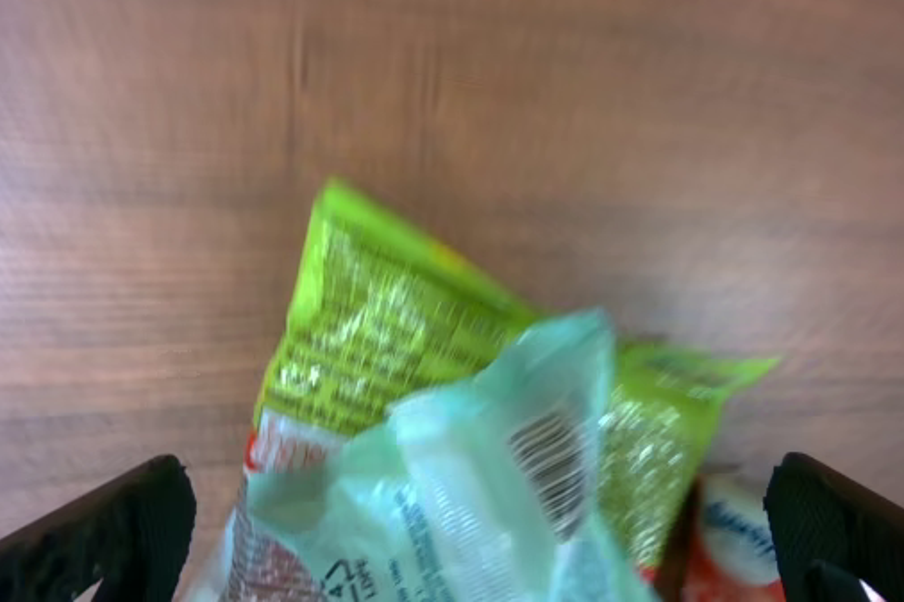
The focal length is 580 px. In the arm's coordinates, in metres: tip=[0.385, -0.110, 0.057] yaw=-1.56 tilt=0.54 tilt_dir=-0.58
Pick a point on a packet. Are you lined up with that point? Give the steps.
Packet: at (443, 513)
Where the gripper would land: (438, 442)
Error right in the picture: about 0.001 m
Error up in the picture: about -0.015 m
Picture right, in the arm's axes = (cos(yaw), sin(yaw)) = (cos(-1.56), sin(-1.56)) = (0.011, -1.000)
Picture up, in the arm's axes = (-sin(yaw), cos(yaw)) = (1.000, 0.011)
Move = error right * picture right + error up * picture up = 0.001 * (0.011, -1.000) + (-0.015) * (1.000, 0.011) = (-0.015, -0.001) m
New position = tip + move = (0.385, -0.110) + (-0.015, -0.001) = (0.370, -0.111) m
Length of the move = sqrt((-0.015)^2 + (-0.001)^2) = 0.015 m
Lined up (within 0.02 m)? 0.015 < 0.02, so yes
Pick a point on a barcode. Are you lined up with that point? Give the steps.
Barcode: at (547, 443)
Where the gripper would land: (438, 442)
Error right in the picture: about 0.023 m
Error up in the picture: about -0.001 m
Picture right, in the arm's axes = (cos(yaw), sin(yaw)) = (cos(-1.56), sin(-1.56)) = (0.011, -1.000)
Picture up, in the arm's axes = (-sin(yaw), cos(yaw)) = (1.000, 0.011)
Move = error right * picture right + error up * picture up = 0.023 * (0.011, -1.000) + (-0.001) * (1.000, 0.011) = (-0.001, -0.023) m
New position = tip + move = (0.385, -0.110) + (-0.001, -0.023) = (0.384, -0.133) m
Length of the move = sqrt((-0.001)^2 + (-0.023)^2) = 0.023 m
Lined up (within 0.02 m)? 0.023 >= 0.02, so no
